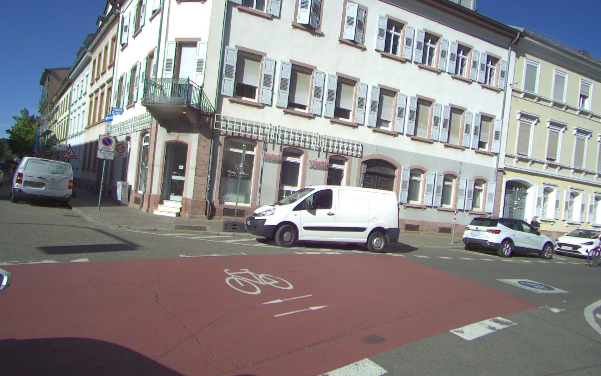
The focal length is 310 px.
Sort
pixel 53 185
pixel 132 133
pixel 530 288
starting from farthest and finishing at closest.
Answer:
pixel 132 133
pixel 53 185
pixel 530 288

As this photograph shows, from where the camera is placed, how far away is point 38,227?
800 cm

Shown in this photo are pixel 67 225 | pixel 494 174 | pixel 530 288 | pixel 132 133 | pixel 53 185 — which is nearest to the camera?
pixel 530 288

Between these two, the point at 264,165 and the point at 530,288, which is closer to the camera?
the point at 530,288

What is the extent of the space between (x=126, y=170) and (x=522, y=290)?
1806cm

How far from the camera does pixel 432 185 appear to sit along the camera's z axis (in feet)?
55.9

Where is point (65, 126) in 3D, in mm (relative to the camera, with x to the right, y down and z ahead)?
(-28081, -8016, 36751)

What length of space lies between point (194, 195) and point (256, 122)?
3.99 meters

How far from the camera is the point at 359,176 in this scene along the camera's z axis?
15.5m

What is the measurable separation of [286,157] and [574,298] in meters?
10.8

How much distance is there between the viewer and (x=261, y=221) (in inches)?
337

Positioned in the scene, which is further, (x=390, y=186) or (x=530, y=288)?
(x=390, y=186)

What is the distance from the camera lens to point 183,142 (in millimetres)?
12871

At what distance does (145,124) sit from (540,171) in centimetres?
2346

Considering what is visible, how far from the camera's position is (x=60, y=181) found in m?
12.8

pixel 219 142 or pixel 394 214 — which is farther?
pixel 219 142

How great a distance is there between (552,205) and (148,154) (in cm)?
2476

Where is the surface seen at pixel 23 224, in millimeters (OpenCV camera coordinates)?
(-7425, 717, 8233)

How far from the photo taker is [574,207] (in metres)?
21.9

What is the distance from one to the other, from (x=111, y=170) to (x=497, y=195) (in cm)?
2361

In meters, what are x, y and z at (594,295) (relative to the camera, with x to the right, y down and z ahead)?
(6.92, 2.25, 7.29)

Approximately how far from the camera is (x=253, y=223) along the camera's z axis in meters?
8.68

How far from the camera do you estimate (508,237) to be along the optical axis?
1231cm
